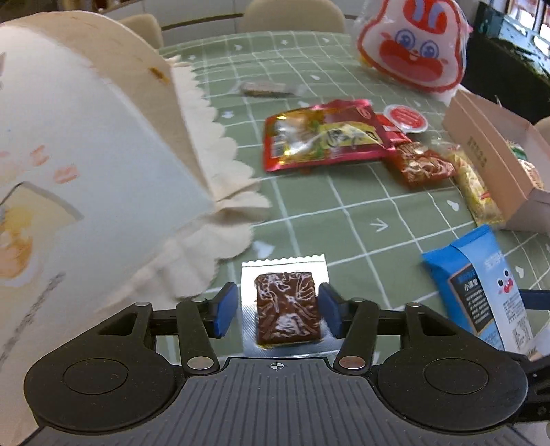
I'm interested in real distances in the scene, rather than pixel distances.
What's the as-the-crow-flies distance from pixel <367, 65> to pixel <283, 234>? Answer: 15.0 inches
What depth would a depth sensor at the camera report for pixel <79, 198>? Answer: 4.8 inches
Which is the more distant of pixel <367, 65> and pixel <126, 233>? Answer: Pixel <367, 65>
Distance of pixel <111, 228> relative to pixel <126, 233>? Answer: 0.4 inches
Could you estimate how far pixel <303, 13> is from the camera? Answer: 27.3 inches
